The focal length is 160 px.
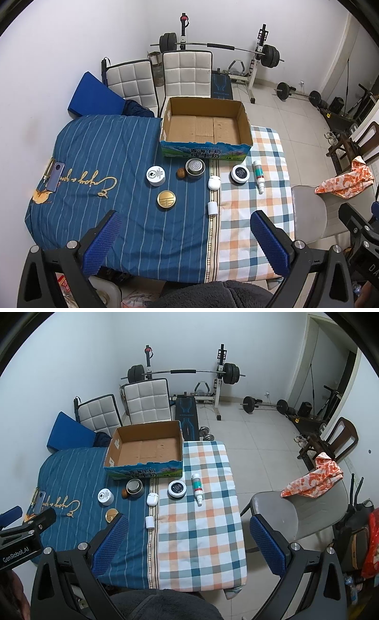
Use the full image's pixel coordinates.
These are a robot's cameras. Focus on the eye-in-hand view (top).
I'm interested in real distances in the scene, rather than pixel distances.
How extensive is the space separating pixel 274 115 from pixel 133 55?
189.0 cm

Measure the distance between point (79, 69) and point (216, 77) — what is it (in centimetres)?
166.3

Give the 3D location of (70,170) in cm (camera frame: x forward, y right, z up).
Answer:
(56.4, -55.1, -6.4)

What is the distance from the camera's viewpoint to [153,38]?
168.7cm

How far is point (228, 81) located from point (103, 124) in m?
1.699

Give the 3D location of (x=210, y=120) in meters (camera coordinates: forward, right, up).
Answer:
(0.724, 0.097, 0.157)

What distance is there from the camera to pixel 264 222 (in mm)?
92

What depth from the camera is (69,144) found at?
61.5 centimetres

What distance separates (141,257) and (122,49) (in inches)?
62.69

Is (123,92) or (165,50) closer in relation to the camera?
(123,92)

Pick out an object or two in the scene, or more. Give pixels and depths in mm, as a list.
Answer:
- black-lidded jar [240,173]: 560 mm
- metal cup [195,167]: 550 mm
- white earbud case [213,182]: 552 mm
- gold round tin [167,200]: 507 mm
- small white cylinder [212,208]: 492 mm
- empty cardboard box [205,127]: 702 mm

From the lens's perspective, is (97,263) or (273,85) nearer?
(97,263)

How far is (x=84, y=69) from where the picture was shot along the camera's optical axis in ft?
2.438

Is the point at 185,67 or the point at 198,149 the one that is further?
the point at 185,67

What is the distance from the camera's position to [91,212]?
0.482m

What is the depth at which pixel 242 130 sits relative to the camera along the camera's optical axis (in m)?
0.644

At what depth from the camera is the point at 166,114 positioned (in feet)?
2.036

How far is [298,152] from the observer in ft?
5.018
